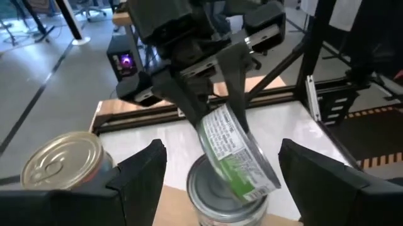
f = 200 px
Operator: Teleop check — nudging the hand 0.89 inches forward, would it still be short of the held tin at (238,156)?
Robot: yes
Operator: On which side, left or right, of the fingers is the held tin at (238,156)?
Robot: Right, I think.
